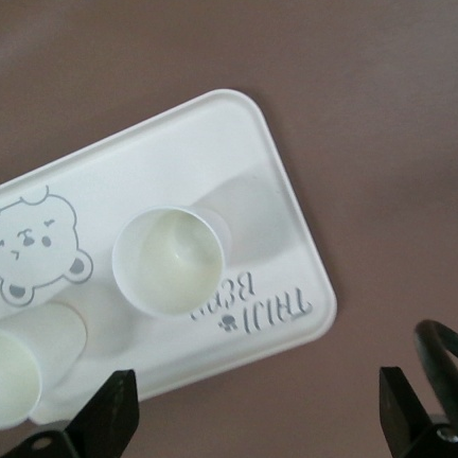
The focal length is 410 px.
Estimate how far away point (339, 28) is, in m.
0.322
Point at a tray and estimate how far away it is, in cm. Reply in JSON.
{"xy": [261, 180], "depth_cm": 34.1}
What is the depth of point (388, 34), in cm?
32.0
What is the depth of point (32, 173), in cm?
34.0
